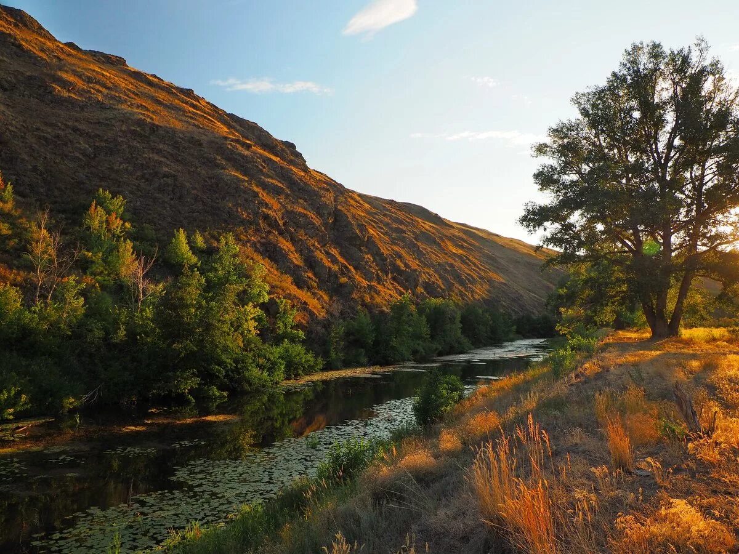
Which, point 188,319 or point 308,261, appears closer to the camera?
point 188,319

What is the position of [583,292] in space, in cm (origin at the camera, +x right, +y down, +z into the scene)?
(1159, 82, 2369)

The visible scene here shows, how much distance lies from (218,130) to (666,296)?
2649 inches

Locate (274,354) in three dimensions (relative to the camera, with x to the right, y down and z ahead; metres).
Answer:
(-6.79, 5.55, 31.44)

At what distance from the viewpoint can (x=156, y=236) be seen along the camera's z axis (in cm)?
4431

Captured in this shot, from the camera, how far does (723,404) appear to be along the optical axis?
8461 millimetres

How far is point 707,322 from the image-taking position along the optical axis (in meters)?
36.8

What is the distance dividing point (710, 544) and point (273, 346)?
32.1m

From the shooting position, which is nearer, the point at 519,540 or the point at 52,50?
the point at 519,540

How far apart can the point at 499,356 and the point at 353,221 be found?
3591 centimetres

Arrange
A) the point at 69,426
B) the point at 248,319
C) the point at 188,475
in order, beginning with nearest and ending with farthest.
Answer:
1. the point at 188,475
2. the point at 69,426
3. the point at 248,319

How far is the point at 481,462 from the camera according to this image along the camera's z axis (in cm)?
624

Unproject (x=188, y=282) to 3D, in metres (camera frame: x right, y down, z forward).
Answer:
(-10.24, 0.30, 24.80)

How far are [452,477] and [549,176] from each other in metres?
21.2

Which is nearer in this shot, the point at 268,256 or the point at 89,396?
the point at 89,396

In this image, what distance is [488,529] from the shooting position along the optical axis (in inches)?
184

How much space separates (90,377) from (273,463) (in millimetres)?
13159

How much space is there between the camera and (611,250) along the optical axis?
25.5 m

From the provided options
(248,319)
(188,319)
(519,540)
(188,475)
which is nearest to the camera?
(519,540)

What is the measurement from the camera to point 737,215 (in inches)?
830

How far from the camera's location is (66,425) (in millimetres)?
18234

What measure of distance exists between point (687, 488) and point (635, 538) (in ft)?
5.55

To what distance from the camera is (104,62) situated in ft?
258
